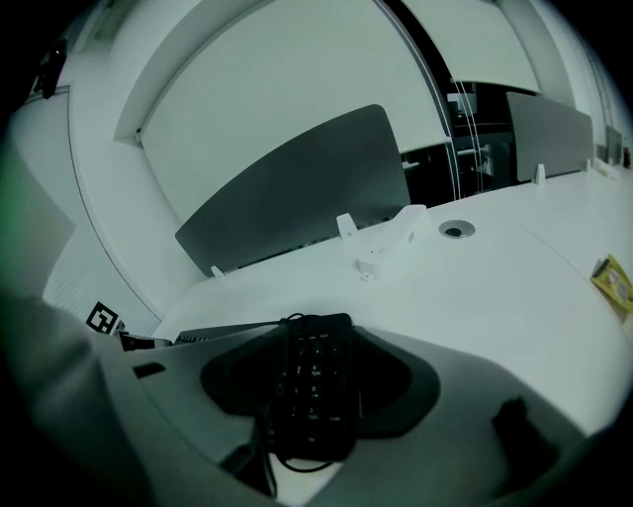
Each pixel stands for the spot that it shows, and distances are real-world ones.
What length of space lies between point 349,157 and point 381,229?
17.0cm

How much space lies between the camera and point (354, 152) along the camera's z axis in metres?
0.264

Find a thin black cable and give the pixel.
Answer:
[308, 470]

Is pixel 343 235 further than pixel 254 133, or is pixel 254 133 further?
pixel 254 133

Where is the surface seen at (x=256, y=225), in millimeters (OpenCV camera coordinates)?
(-175, -78, 392)

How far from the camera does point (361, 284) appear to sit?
0.222 meters

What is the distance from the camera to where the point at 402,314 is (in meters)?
0.155

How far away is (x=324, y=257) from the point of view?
33.1cm

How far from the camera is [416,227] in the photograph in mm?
246

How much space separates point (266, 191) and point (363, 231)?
0.831 ft

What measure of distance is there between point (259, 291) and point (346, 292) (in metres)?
0.212

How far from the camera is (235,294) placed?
367 millimetres

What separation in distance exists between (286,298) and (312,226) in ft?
0.621

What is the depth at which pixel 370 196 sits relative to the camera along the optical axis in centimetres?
31.0

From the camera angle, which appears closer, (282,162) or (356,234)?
(282,162)

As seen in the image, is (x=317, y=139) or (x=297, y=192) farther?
(x=297, y=192)

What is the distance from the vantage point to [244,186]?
1.089ft

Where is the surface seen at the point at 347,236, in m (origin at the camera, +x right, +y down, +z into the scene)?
(0.068, -0.043, 0.361)
